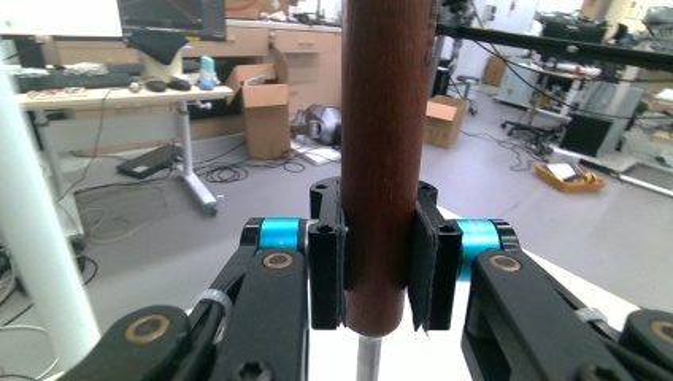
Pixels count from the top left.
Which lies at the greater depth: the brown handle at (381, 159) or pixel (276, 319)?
The brown handle at (381, 159).

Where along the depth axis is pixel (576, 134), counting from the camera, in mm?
3011 mm.

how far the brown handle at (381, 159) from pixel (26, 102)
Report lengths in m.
1.449 m.

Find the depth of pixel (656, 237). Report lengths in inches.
80.0 in.

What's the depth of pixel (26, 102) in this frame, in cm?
109.2 cm.

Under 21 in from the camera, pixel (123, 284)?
Nope.

